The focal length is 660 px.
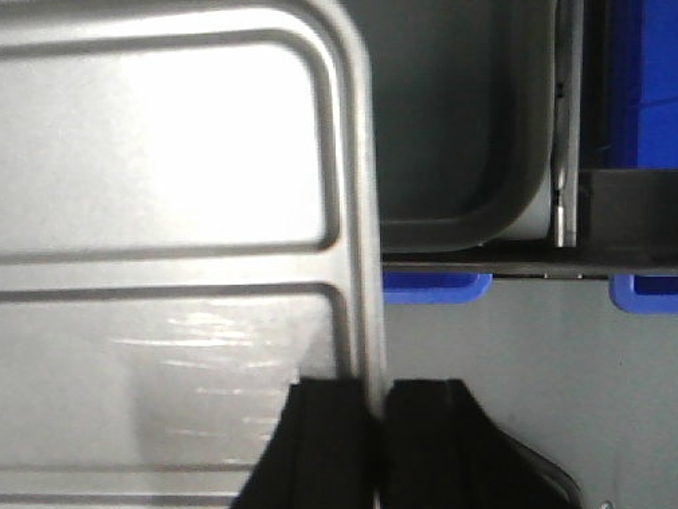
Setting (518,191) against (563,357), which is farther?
(563,357)

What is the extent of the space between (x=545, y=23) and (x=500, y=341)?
2.861 ft

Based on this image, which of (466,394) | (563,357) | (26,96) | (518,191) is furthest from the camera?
(563,357)

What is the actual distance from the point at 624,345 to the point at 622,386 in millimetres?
64

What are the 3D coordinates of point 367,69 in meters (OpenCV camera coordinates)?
(0.005, -0.035, 0.123)

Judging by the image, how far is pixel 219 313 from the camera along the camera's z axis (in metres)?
0.14

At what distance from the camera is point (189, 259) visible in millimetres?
135

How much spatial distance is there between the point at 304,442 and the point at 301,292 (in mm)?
40

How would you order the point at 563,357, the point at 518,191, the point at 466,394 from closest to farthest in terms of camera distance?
1. the point at 466,394
2. the point at 518,191
3. the point at 563,357

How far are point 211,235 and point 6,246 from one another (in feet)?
0.14

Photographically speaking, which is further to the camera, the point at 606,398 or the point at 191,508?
the point at 606,398

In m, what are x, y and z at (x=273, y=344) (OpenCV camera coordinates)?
(-0.013, 0.018, 0.135)

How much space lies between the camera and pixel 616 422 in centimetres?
103.7

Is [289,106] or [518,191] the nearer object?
[289,106]

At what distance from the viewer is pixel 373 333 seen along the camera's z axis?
0.13 meters

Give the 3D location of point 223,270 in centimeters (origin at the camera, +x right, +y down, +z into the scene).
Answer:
(-2.3, 0.3, 13.4)

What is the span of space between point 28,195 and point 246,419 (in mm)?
63

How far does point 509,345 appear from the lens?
1049 millimetres

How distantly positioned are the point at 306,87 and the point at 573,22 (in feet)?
0.58

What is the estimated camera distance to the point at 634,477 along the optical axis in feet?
3.42

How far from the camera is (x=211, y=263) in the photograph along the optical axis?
13.4cm

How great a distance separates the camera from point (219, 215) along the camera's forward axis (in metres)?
0.13

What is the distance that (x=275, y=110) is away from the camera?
0.415ft
